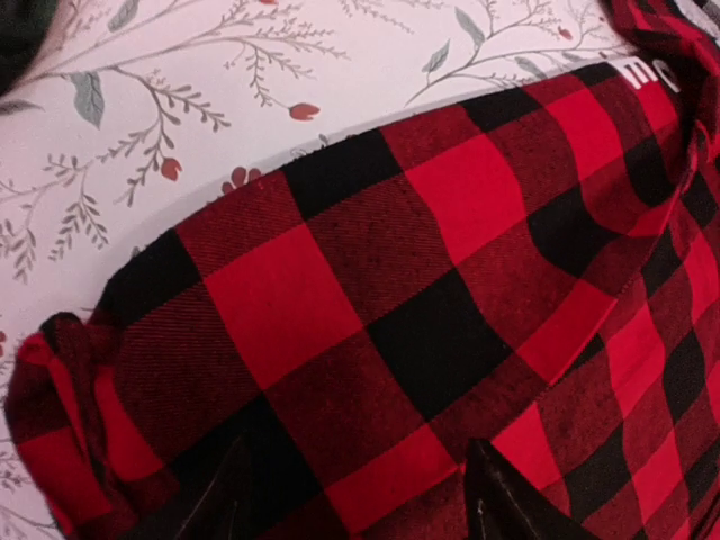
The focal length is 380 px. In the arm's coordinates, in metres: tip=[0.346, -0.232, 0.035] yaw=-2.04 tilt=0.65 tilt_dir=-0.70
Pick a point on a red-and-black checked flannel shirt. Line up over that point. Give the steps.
Red-and-black checked flannel shirt: at (488, 269)
Going straight down, the gripper lands at: (347, 441)
Gap right in the picture ≈ 0.054 m
Gap up in the picture ≈ 0.058 m
Picture right, in the arm's axes = (cos(yaw), sin(yaw)) = (cos(-2.04), sin(-2.04)) = (-0.452, -0.892)
Picture up, in the arm's axes = (-sin(yaw), cos(yaw)) = (0.892, -0.452)
Move = gap right × picture right + gap up × picture up = 0.054 × (-0.452, -0.892) + 0.058 × (0.892, -0.452) = (0.027, -0.074) m
Target = tip + move = (0.346, -0.232) + (0.027, -0.074) = (0.373, -0.306) m
Length of the move = √(0.027² + (-0.074)²) = 0.079 m
Already lined up (within 0.02 m)? 0.079 ≥ 0.02, so no
